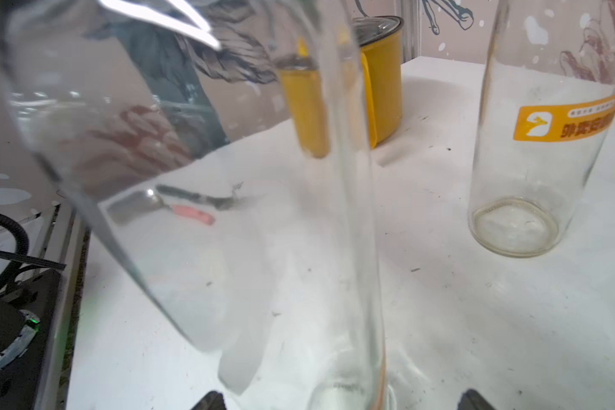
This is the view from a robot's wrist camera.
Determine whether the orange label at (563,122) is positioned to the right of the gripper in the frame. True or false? true
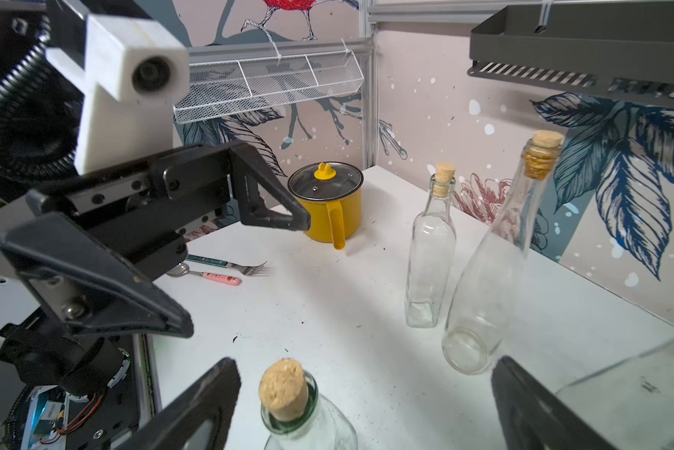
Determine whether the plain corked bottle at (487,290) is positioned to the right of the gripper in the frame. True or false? true
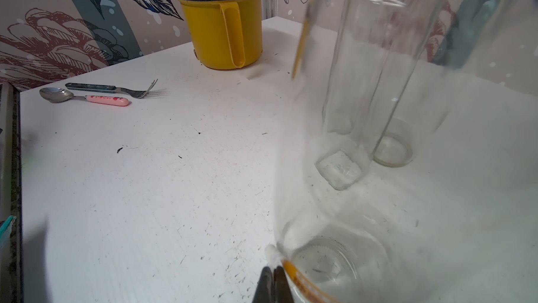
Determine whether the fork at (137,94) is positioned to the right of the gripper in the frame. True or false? false
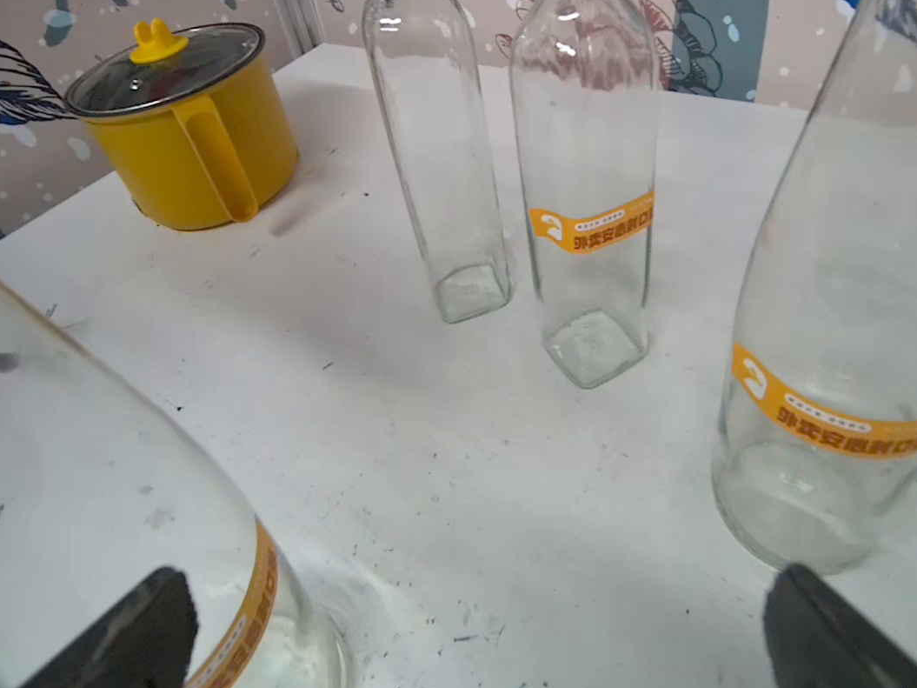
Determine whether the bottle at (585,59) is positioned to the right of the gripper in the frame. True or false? true
